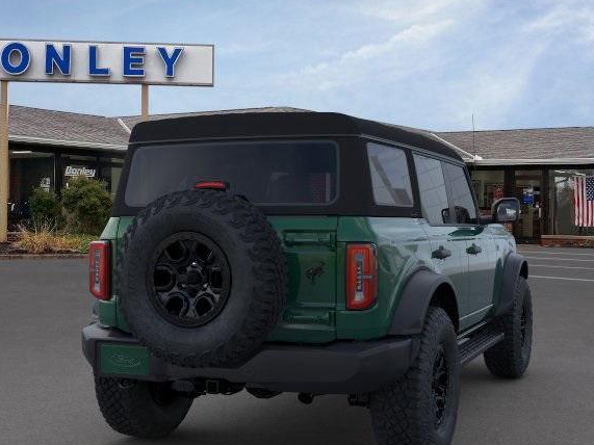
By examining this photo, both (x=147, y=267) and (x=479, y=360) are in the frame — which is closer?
(x=147, y=267)

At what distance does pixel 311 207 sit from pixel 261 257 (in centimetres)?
48

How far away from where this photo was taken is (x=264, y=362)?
4.20 metres

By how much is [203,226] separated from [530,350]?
4294 mm

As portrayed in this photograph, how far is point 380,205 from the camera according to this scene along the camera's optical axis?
4492 mm

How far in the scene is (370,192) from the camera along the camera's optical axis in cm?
441

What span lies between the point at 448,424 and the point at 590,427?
1.28 meters

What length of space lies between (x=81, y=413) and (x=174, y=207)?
7.89 ft

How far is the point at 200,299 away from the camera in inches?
165

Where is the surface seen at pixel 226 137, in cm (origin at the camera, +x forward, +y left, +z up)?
(483, 42, 50)

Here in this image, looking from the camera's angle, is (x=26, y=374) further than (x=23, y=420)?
Yes

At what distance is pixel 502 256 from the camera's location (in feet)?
23.0

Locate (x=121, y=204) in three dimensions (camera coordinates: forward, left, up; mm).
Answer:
(4962, 1063, 110)

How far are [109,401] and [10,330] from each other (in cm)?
510

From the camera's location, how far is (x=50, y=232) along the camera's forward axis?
2298 cm

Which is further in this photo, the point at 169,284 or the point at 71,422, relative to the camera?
the point at 71,422

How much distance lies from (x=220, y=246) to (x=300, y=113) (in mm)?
1009

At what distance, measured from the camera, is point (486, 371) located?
295 inches

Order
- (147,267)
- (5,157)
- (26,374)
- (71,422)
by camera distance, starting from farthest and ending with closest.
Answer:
(5,157) > (26,374) > (71,422) > (147,267)

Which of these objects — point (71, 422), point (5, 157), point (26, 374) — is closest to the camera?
point (71, 422)

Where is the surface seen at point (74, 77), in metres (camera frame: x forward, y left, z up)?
(24.95, 6.77, 4.41)

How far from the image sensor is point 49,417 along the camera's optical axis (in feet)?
18.9

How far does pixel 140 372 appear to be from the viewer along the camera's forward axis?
176 inches
